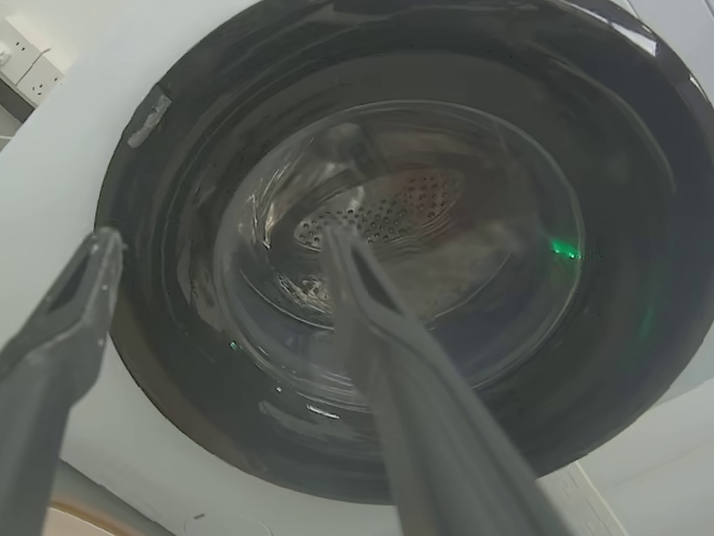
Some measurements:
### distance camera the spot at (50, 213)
It's about 41 centimeters away.

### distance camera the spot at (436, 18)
It's about 35 centimeters away.

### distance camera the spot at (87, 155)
It's about 39 centimeters away.

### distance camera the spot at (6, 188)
It's about 39 centimeters away.

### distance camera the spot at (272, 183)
It's about 44 centimeters away.

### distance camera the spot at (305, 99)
It's about 37 centimeters away.

